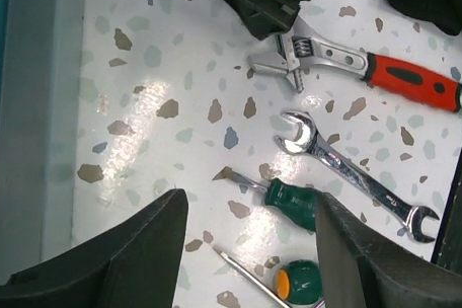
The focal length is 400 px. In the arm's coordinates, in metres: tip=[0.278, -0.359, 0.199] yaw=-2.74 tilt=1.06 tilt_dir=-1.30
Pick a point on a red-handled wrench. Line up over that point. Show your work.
Red-handled wrench: pixel (387, 72)
Where the gripper would land: (205, 208)
Gap right in the image: about 0.165 m
Gap up in the image: about 0.128 m
Image right, in the arm's axes = (cos(yaw), sin(yaw)) = (cos(-2.74), sin(-2.74)) = (-0.920, -0.391)
Image up, in the arm's axes = (-sin(yaw), cos(yaw)) = (0.391, -0.920)
Move = gap right * image right + gap up * image up = 0.165 * (-0.920, -0.391) + 0.128 * (0.391, -0.920) = (-0.102, -0.182) m
Target = tip + move = (0.278, -0.359) + (-0.102, -0.182) = (0.176, -0.541) m
Length of the move = sqrt((-0.102)^2 + (-0.182)^2) = 0.209 m
Lined up before moving (within 0.02 m)? 0.209 >= 0.02, so no
